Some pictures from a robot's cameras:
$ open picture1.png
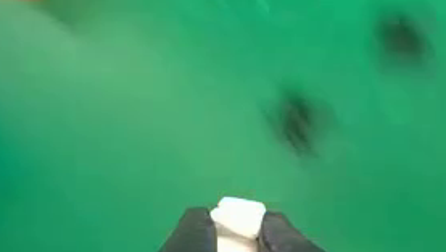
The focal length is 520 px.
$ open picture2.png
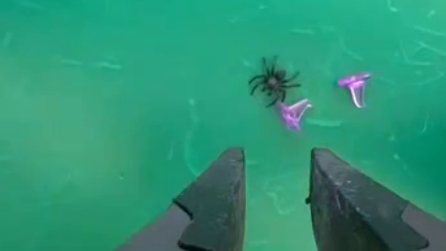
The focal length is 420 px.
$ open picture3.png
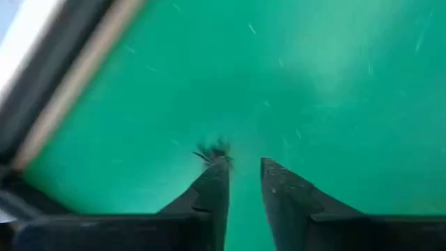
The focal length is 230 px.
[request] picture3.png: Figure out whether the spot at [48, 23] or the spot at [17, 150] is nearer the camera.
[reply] spot at [48, 23]
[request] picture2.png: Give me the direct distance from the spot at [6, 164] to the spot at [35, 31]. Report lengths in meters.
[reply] 0.084
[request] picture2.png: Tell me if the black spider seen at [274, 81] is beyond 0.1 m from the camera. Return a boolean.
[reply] true
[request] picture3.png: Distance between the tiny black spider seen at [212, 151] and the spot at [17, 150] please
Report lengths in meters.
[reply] 0.146
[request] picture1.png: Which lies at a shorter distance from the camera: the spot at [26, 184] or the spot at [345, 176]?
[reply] spot at [345, 176]
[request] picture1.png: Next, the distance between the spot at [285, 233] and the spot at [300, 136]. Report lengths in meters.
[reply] 0.184
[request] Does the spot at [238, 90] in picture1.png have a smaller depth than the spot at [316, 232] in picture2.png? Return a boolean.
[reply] false
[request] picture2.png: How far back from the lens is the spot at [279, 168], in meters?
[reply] 0.276
